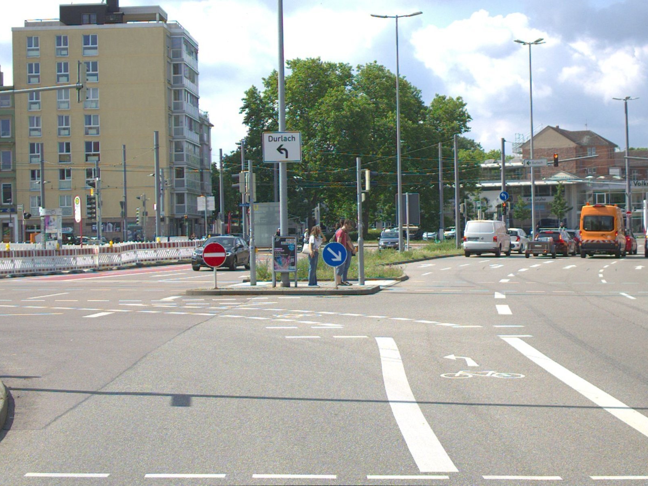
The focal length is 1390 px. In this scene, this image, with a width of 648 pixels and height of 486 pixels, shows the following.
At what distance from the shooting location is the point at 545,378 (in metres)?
14.8

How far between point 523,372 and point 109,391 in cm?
469

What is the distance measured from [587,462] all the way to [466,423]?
6.28 ft

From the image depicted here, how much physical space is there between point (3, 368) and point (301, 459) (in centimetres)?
660

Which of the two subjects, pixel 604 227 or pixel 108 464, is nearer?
pixel 108 464

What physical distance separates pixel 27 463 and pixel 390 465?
2443 mm

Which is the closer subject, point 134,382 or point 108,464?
point 108,464

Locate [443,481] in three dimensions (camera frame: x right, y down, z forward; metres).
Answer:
(0.75, 1.47, 8.65)

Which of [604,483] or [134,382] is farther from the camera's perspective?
[134,382]

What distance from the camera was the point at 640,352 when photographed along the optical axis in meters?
17.9

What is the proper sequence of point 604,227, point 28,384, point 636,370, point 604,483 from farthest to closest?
point 604,227 > point 636,370 > point 28,384 > point 604,483

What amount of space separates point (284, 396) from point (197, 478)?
14.1 feet

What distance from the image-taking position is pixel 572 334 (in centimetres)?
2110

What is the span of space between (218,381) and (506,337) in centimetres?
698

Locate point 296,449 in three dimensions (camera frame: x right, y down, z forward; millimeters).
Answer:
(-196, 1462, 9892)

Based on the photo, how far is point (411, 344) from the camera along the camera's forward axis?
1905 cm

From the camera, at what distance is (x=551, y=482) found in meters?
8.67

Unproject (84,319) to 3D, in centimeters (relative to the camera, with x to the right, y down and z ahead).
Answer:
(-408, 129, 2364)

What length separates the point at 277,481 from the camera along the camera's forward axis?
8657 millimetres

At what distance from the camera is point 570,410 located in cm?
1225

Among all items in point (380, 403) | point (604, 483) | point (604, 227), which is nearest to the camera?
point (604, 483)

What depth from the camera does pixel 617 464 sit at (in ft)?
31.0

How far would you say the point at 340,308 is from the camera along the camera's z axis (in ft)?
88.5
